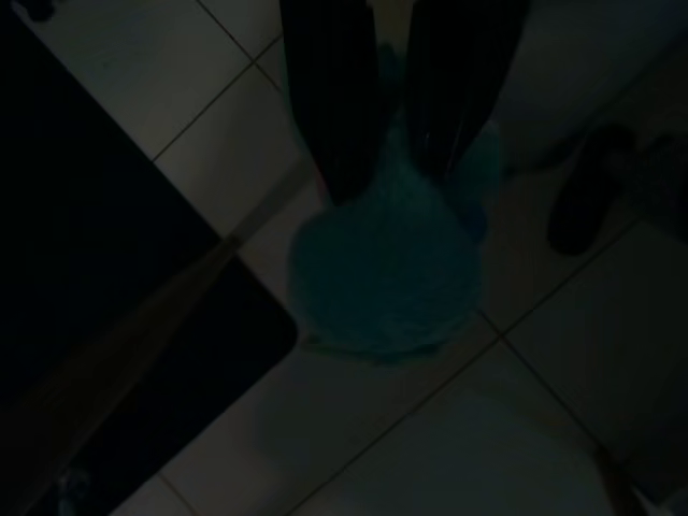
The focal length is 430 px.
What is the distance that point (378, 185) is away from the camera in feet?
0.290

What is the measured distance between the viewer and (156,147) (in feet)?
2.362

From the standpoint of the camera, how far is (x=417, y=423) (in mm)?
736

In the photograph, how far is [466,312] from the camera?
119 millimetres

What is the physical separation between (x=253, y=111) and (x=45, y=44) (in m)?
0.387

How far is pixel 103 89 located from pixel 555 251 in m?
0.798

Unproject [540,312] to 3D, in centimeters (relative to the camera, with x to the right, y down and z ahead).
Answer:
(31.8, 7.6, 69.1)

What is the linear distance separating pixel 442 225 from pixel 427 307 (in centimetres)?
1.8

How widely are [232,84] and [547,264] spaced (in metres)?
0.588

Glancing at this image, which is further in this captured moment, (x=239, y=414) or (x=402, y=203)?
(x=239, y=414)

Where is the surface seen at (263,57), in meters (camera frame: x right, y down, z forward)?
(-0.131, -0.336, 0.680)

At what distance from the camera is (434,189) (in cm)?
9.0

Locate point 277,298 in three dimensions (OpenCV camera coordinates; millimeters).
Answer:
(-115, 56, 728)

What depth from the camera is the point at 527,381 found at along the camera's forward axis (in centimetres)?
70.6

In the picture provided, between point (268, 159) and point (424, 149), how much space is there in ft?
2.140

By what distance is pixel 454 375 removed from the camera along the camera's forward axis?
0.717 metres

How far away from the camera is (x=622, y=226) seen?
651 millimetres

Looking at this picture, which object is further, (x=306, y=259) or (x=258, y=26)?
(x=258, y=26)

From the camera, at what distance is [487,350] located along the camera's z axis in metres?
0.707

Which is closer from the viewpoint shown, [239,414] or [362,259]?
[362,259]

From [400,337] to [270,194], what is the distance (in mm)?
641
